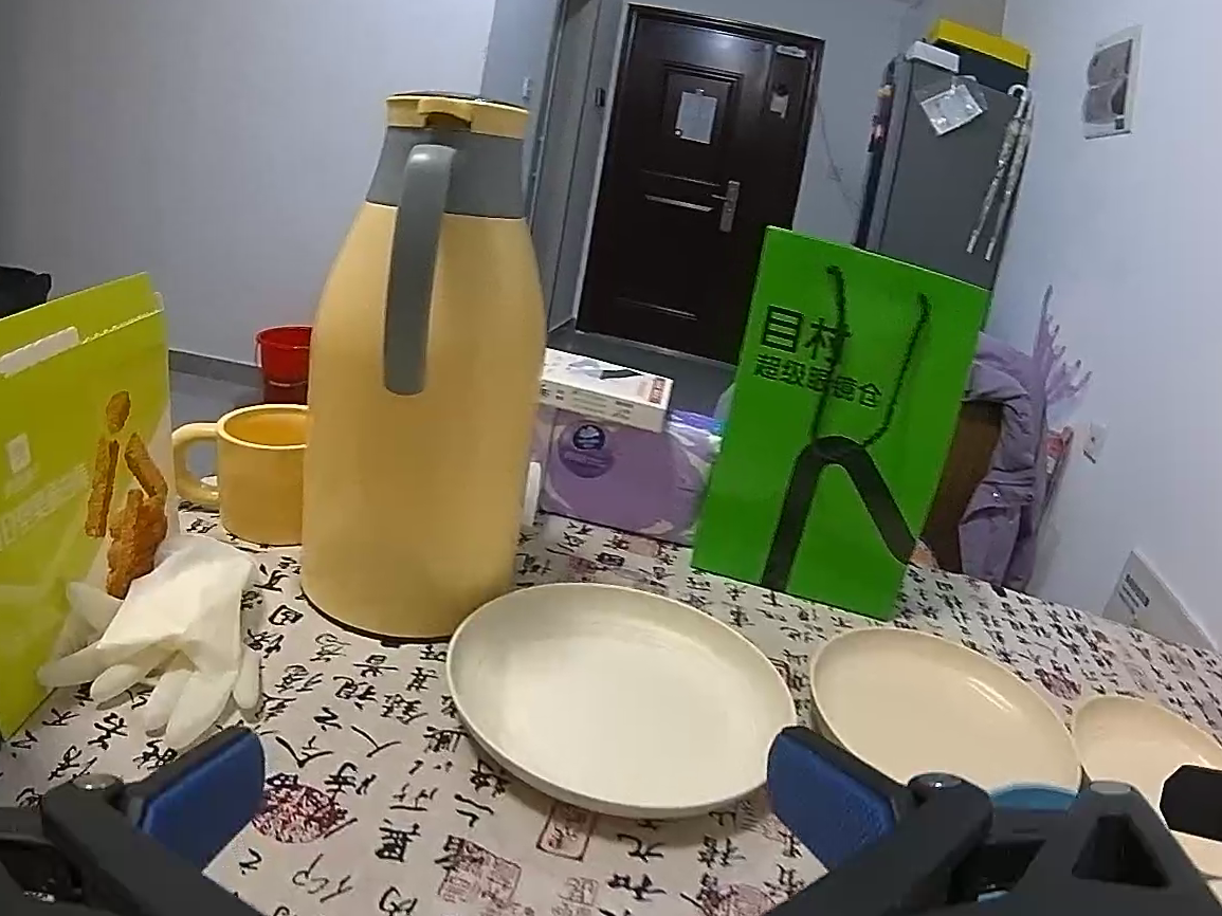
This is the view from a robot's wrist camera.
Is the strip of image to the left of the yellow mug wider than the strip to its right?
No
If this photo were rotated 180 degrees, which side would the green paper bag near (859, 348) be on, right or left?
Left
If someone looks at this photo as it is, which side, right or left, should they search for the yellow mug?
Left
